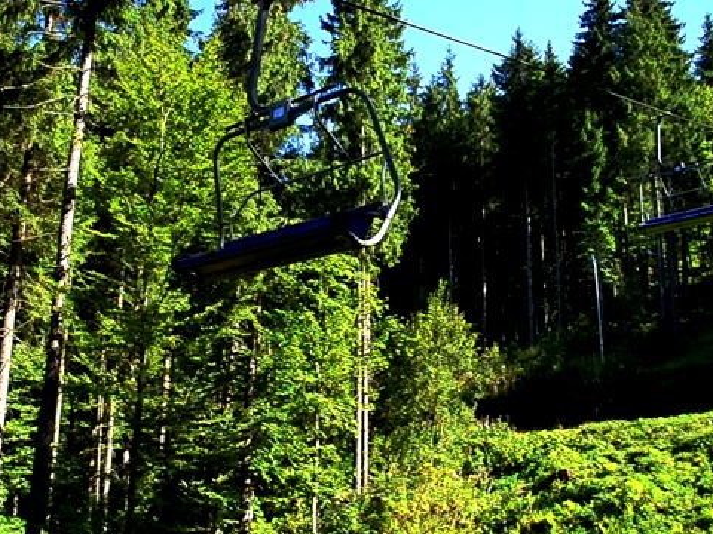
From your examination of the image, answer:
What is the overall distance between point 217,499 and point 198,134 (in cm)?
626

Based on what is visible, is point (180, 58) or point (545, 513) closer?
point (180, 58)

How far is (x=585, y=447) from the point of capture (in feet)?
57.4

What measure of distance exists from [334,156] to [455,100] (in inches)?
954

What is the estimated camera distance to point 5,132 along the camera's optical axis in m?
10.9

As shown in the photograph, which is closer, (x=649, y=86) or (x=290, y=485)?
(x=290, y=485)

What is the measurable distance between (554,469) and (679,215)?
9.79 meters

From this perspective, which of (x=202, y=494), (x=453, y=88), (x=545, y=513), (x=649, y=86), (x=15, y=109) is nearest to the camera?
(x=15, y=109)

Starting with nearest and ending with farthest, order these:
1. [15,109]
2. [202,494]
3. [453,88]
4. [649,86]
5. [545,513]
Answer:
1. [15,109]
2. [202,494]
3. [545,513]
4. [649,86]
5. [453,88]

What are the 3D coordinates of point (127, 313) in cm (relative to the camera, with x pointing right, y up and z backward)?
(-324, -66, -984)

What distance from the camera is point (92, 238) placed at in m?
13.4

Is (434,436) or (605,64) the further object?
(605,64)

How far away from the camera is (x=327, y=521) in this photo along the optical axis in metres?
14.1

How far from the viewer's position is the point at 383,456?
18.1 meters

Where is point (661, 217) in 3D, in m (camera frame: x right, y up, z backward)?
(3.60, 0.59, -8.59)

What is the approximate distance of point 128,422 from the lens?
1031 centimetres

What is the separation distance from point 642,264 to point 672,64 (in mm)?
8943

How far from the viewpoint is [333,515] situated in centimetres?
1405

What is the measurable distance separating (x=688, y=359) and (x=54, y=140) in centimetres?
2241

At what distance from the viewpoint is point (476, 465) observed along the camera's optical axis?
59.0ft

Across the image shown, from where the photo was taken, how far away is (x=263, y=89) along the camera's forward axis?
1773 cm

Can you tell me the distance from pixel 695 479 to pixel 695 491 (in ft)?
1.42

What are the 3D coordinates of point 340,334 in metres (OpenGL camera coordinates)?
(-0.32, -1.37, -14.36)
